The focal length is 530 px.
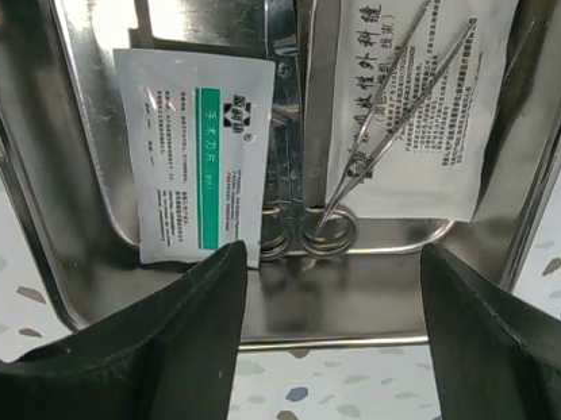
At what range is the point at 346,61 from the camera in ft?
0.545

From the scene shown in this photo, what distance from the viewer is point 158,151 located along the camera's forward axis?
0.612 feet

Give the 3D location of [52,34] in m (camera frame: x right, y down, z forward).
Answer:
(-0.069, -0.053, 0.166)

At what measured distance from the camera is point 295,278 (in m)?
0.226

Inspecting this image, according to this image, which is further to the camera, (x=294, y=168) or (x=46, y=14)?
(x=294, y=168)

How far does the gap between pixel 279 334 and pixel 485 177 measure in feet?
0.324

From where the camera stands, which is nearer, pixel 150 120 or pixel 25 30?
pixel 25 30

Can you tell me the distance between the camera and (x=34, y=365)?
68 mm

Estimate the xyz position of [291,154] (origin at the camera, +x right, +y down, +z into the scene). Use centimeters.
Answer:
(0.4, -2.0, 19.4)

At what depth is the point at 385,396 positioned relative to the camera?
31.3 cm

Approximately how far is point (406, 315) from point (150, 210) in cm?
10.7

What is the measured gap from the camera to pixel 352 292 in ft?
0.726

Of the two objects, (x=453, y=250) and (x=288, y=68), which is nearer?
(x=288, y=68)

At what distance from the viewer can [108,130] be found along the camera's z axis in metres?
0.192

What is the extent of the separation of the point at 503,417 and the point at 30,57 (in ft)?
0.490

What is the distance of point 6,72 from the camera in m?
0.141

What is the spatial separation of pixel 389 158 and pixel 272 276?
0.239 ft

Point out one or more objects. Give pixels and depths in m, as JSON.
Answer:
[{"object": "large printed packet", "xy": [435, 37], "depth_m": 0.158}, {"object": "green-striped packet", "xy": [199, 170], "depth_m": 0.192}]
